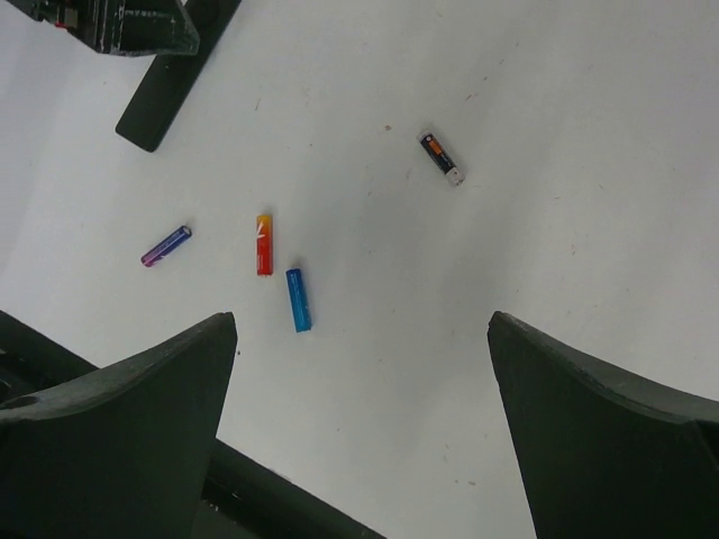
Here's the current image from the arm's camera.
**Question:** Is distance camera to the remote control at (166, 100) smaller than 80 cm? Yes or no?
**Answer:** yes

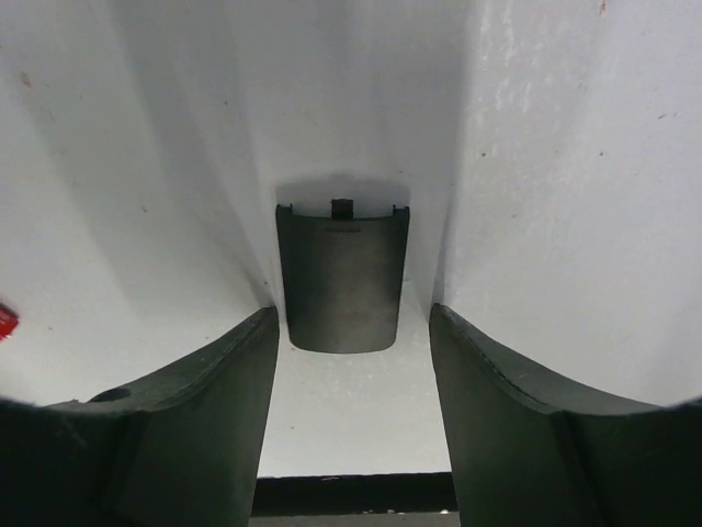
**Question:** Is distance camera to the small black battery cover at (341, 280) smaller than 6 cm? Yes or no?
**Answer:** no

